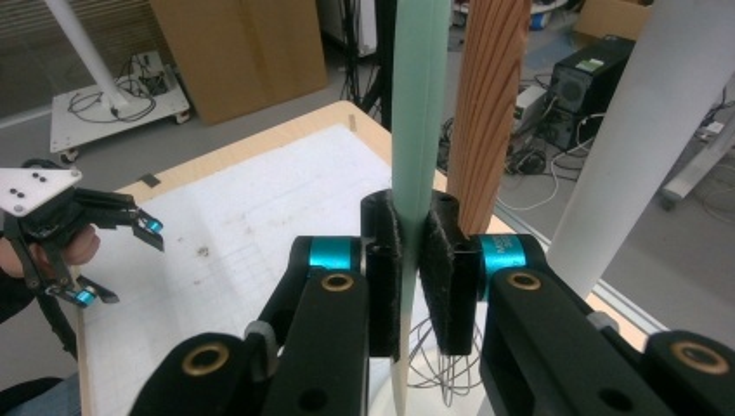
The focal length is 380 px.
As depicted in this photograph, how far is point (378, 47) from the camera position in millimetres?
1503

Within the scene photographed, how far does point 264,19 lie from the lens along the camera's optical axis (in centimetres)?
183.4

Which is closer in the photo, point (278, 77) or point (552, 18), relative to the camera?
point (278, 77)

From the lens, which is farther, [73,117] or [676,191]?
[73,117]

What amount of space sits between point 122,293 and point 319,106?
1.694 m

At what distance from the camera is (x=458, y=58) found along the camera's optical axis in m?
2.369

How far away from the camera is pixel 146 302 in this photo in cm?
51.3

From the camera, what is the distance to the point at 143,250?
1.900 ft

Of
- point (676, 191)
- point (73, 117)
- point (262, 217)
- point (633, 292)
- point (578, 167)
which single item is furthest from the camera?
point (73, 117)

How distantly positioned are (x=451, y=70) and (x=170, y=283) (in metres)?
2.136

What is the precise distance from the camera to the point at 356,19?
1.624 metres

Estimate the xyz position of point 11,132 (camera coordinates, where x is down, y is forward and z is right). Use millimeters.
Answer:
(-425, 2137, -2037)

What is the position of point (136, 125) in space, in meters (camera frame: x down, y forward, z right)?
(-0.415, 1.907, -1.183)

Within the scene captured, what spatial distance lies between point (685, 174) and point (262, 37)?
192.2 centimetres

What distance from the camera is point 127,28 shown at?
7.631 ft

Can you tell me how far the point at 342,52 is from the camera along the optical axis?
2.483 m

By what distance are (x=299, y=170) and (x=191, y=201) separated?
0.629ft

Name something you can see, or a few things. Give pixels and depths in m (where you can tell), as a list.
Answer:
- wooden handle [491,104]: 0.108 m
- whisk wires [432,368]
- mint green handle [418,113]
